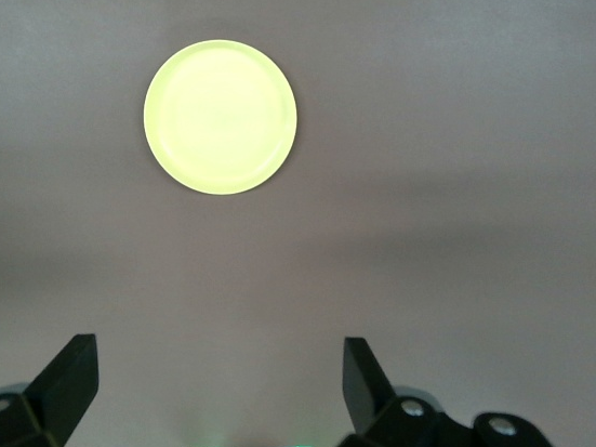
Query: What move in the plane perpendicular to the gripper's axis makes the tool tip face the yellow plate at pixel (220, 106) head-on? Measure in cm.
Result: 2.6 centimetres to the left, 12.7 centimetres up
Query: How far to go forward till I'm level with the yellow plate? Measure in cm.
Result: 37.0 centimetres
